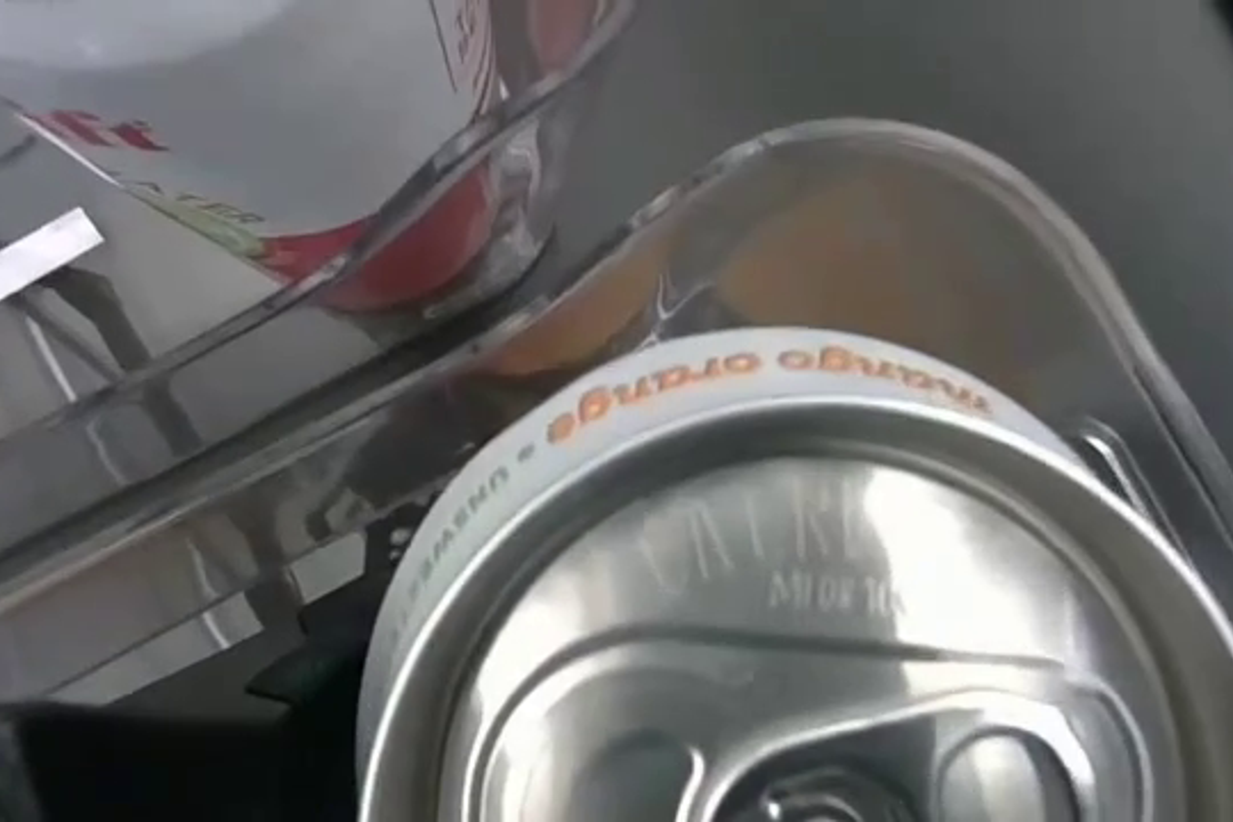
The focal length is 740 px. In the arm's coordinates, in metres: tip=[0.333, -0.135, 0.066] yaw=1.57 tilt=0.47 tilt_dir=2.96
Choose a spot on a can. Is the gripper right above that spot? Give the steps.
Can: pixel (784, 594)
Where the gripper would land: (718, 539)
Error right in the picture ≈ -0.005 m, ignoring height (the point only appears right of the landing spot because of the viewpoint)
Error up in the picture ≈ 0.000 m
Picture right, in the arm's axes = (cos(yaw), sin(yaw)) = (cos(1.57), sin(1.57)) = (0.001, 1.000)
Picture up, in the arm's axes = (-sin(yaw), cos(yaw)) = (-1.000, 0.001)
Move = error right × picture right + error up × picture up = -0.005 × (0.001, 1.000) + 0.000 × (-1.000, 0.001) = (0.000, -0.005) m
Target = tip + move = (0.333, -0.135) + (0.000, -0.005) = (0.333, -0.140) m
Distance to move = √(0.000² + (-0.005)²) = 0.005 m
Lined up (within 0.02 m)? 0.005 < 0.02, so yes
